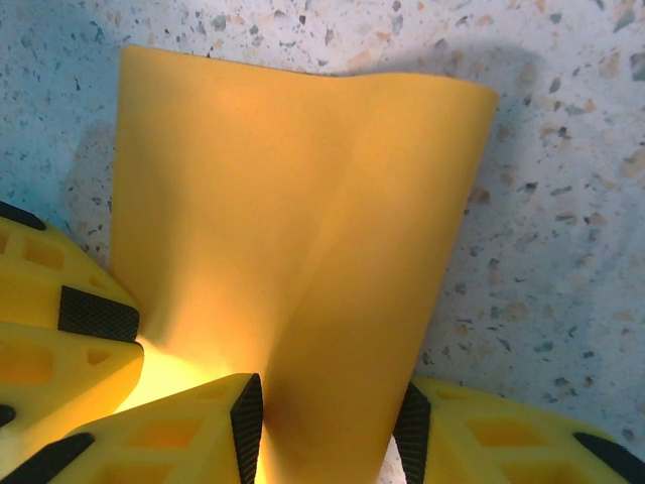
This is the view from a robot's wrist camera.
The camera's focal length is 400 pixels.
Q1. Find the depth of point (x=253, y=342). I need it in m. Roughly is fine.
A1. 0.10 meters.

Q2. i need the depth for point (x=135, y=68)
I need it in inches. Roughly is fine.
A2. 4 inches.

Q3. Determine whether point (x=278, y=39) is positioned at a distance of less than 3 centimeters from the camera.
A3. No.

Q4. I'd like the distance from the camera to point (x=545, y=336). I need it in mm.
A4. 79 millimeters.

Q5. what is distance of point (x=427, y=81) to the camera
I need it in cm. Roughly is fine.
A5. 7 centimeters.

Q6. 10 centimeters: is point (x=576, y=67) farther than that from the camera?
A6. No.

